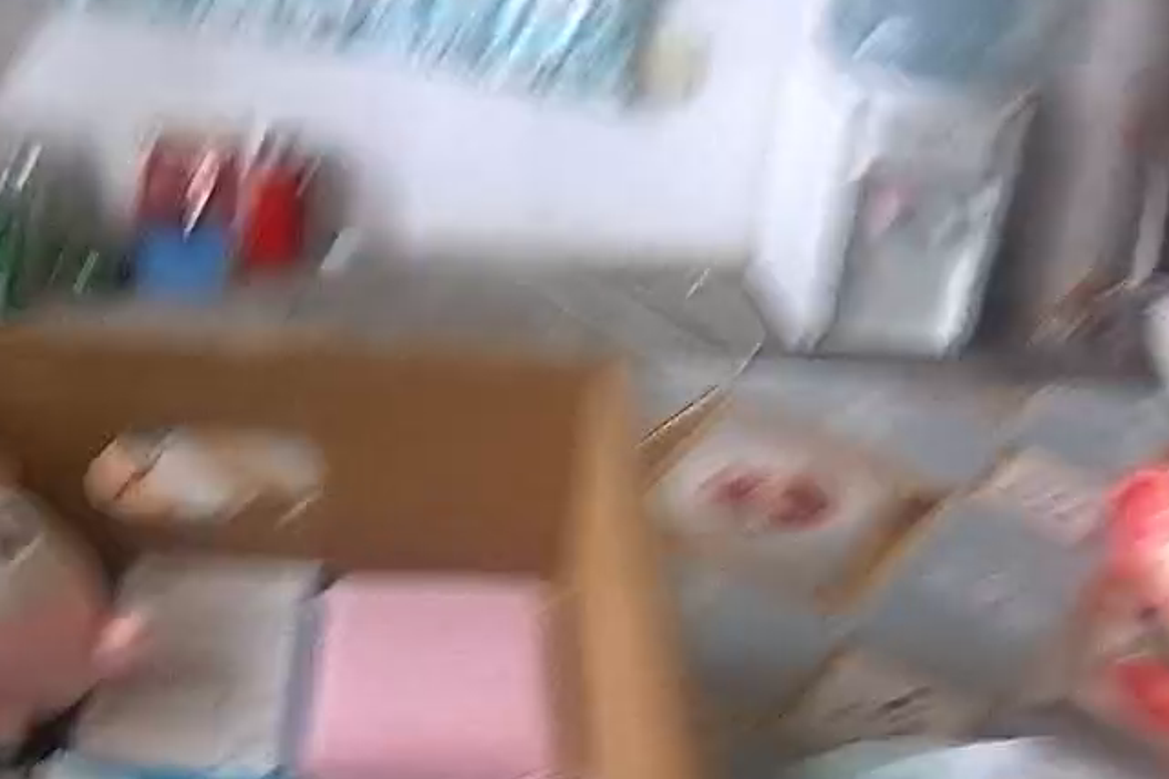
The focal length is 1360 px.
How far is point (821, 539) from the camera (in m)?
0.593
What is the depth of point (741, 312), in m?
1.863
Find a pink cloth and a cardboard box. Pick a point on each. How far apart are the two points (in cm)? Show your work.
Pink cloth: at (431, 692), depth ≈ 41.5 cm
Cardboard box: at (462, 460), depth ≈ 45.8 cm
Gap across the image ≈ 7.3 cm
Depth gap = 45.8 - 41.5 = 4.3 cm
Straight-line distance = sqrt(gap across the image^2 + depth gap^2) = sqrt(7.3^2 + 4.3^2) = 8.5 cm
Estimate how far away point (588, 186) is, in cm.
191.7
